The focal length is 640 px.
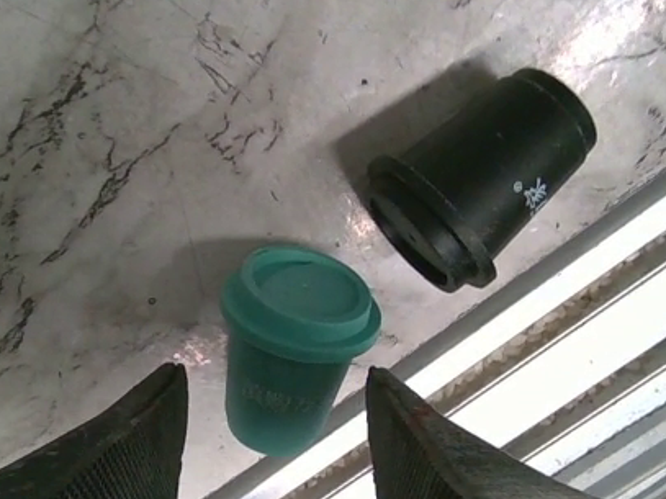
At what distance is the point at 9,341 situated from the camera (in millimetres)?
157

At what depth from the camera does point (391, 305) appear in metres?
0.170

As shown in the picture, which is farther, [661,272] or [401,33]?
[661,272]

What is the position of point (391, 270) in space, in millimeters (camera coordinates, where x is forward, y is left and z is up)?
(166, -15, -6)

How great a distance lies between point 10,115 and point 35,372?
66 millimetres

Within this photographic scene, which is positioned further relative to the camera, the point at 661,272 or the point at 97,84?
the point at 661,272

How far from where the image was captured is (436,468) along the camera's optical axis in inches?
3.41

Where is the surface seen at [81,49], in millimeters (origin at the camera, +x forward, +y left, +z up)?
(139, 55, 43)

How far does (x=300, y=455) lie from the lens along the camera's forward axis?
0.180 metres

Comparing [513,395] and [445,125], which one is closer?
[445,125]

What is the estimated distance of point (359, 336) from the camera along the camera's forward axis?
0.137 meters

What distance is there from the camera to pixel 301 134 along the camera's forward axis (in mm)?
152

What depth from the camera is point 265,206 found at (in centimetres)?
15.6

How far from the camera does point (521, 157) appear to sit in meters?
0.132

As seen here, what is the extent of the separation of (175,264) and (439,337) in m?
0.074

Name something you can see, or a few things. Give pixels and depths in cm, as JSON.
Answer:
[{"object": "upright teal capsule", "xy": [292, 339], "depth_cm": 13.1}, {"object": "metal rail", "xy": [578, 350], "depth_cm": 18.5}, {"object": "black capsule", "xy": [480, 177], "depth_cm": 12.9}]

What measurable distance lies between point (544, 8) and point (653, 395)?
0.115m

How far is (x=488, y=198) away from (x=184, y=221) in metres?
0.071
